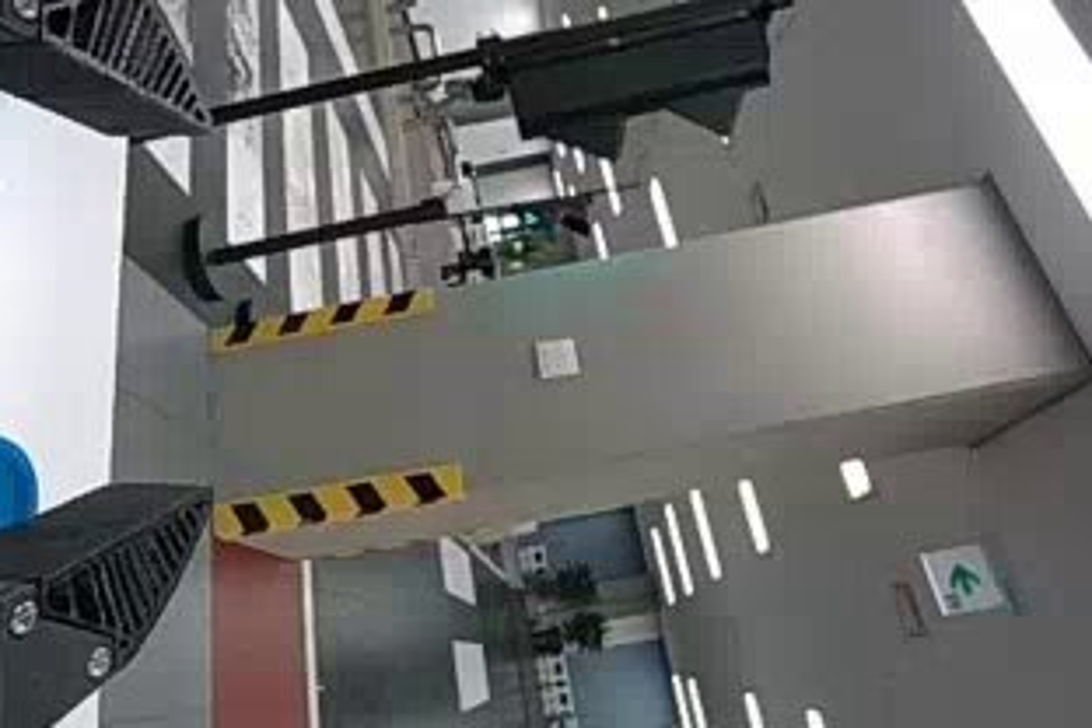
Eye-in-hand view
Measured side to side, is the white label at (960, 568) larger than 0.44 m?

no

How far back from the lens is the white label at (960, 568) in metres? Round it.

around 2.9 m

